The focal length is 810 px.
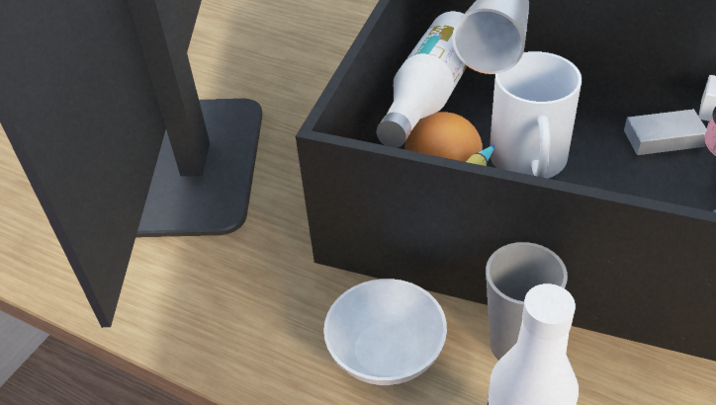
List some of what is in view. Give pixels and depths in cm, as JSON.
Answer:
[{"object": "cup", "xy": [493, 32], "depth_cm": 87.9}, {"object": "bottle", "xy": [423, 81], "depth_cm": 81.0}, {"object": "mug", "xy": [534, 119], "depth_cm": 81.4}]

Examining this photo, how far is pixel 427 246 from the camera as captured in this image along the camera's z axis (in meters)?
0.737

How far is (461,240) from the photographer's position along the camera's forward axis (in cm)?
71.5

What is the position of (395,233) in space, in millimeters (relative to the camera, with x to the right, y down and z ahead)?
(34, 29, 740)

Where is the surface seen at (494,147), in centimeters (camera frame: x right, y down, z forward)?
(15.0, -6.0, 88.0)

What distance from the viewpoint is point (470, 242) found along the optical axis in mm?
713

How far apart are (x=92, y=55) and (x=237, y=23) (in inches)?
19.27

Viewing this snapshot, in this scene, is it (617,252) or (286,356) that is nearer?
(617,252)

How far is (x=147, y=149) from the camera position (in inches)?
31.25

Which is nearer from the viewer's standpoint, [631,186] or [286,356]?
[286,356]

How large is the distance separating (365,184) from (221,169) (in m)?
0.256

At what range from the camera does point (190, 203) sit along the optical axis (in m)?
0.871

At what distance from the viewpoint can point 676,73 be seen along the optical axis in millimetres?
964

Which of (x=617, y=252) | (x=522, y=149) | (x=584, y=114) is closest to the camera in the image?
(x=617, y=252)

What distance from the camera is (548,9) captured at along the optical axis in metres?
0.965

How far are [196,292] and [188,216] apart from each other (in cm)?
9.7

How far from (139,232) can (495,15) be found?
0.448 m

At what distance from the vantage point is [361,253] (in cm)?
77.9
